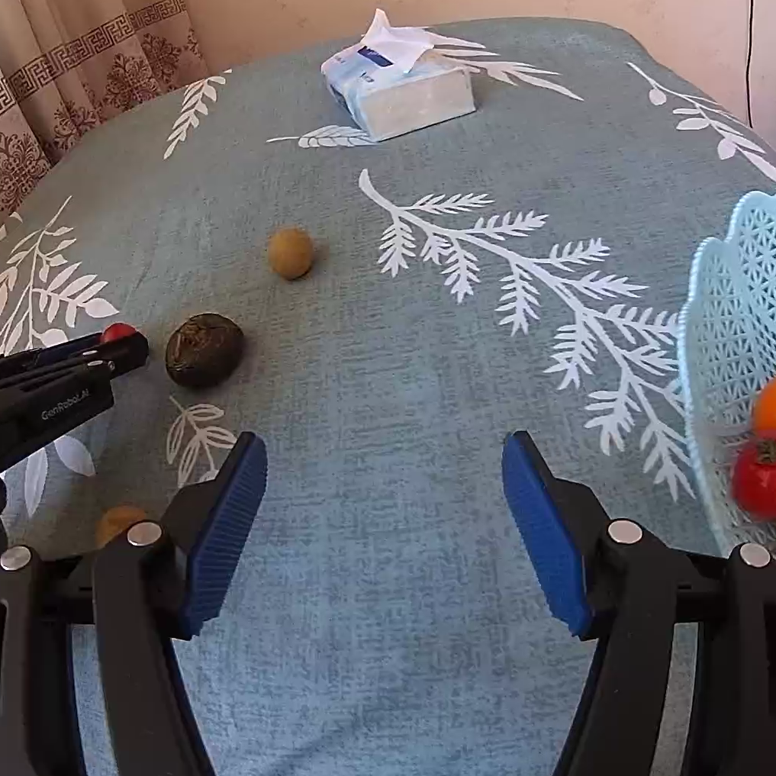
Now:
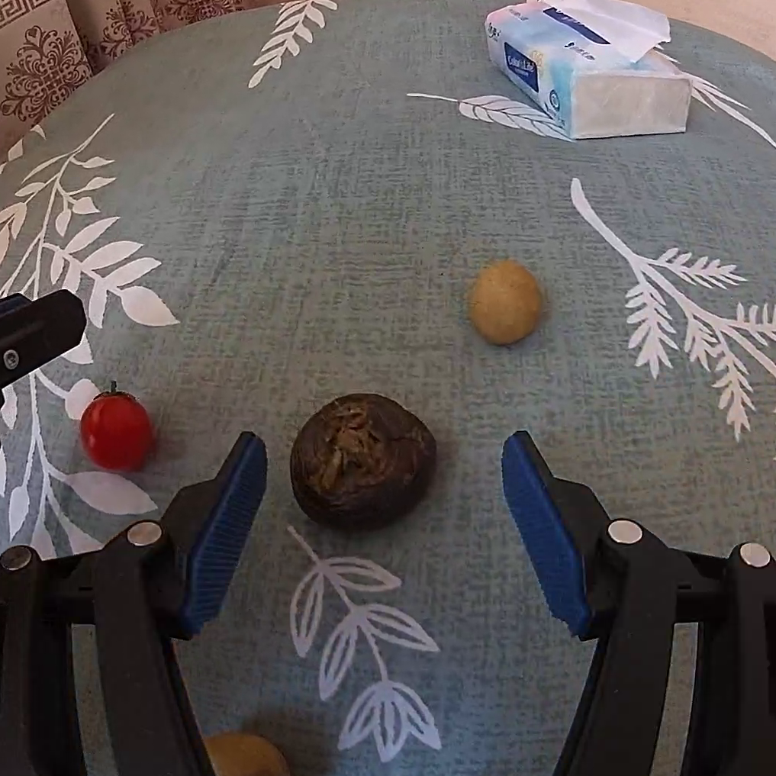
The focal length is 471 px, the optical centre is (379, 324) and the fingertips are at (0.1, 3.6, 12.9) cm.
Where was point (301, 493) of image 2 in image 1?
[167, 367]
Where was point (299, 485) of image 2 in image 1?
[166, 362]
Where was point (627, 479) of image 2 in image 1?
[363, 336]
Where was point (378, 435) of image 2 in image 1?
[202, 326]
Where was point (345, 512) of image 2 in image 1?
[184, 369]
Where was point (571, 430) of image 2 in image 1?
[329, 316]
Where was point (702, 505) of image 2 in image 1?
[422, 345]
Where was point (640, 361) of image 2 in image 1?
[384, 269]
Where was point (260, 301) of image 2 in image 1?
[163, 289]
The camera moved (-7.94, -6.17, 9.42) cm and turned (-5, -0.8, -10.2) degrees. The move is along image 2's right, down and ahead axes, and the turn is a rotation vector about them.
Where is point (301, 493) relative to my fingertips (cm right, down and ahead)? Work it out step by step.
In image 1: (167, 367)
Lens distortion: large, but it has little effect on this depth
Without the rotation = (167, 367) rotated by (5, 0.8, 10.2) degrees = (174, 289)
Parallax in y = 289 − 493 = -204 px
Pixels from centre = 289 − 324 = -35 px
Depth = (focal length × move down − pixels from centre × move ahead) ÷ parallax = (471 × (-6.17) − (-35) × 9.42) ÷ (-204) = (-2906.07 − (-329.7)) ÷ (-204) = -2576.37 ÷ (-204) = 12.6 cm
Right of the camera ≈ -2.2 cm
Down from the camera ≈ 4.8 cm
Offset = (right, down, depth) − fingertips = (-2.2, 4.8, 12.6) − (0.1, 3.6, 12.9) = (-2.3, 1.2, -0.3) cm
Between the fingers? maybe
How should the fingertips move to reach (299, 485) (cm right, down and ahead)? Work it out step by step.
In image 1: (166, 362)
Lens distortion: large, but it has little effect on this depth
Without the rotation = (166, 362) rotated by (5, 0.8, 10.2) degrees = (174, 283)
Parallax in y = 283 − 485 = -202 px
Pixels from centre = 283 − 324 = -41 px
Depth = (focal length × move down − pixels from centre × move ahead) ÷ parallax = (471 × (-6.17) − (-41) × 9.42) ÷ (-202) = (-2906.07 − (-386.22)) ÷ (-202) = -2519.85 ÷ (-202) = 12.5 cm
Right of the camera ≈ -2.2 cm
Down from the camera ≈ 4.5 cm
Offset = (right, down, depth) − fingertips = (-2.2, 4.5, 12.5) − (0.1, 3.6, 12.9) = (-2.3, 0.9, -0.4) cm
Between the fingers? maybe
